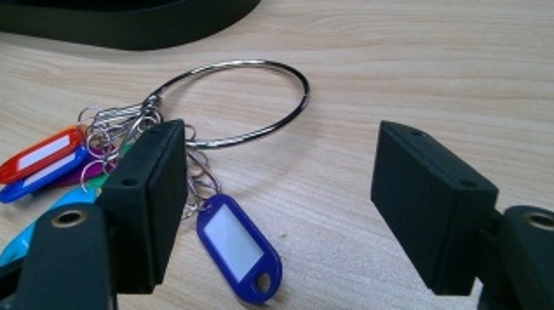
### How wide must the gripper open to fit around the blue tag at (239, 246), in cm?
2.1 cm.

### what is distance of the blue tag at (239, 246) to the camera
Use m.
0.140 m.

